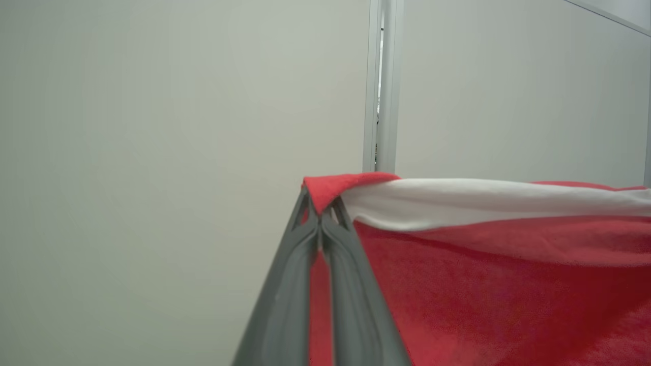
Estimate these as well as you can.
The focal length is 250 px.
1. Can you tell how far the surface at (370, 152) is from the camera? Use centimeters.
48.8
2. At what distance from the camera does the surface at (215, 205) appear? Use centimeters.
42.0
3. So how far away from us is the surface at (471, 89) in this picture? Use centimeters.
51.9
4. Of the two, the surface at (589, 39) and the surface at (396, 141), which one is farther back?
surface at (589, 39)
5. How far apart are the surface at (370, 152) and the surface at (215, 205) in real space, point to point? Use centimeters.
29.7
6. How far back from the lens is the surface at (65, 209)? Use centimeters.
36.5
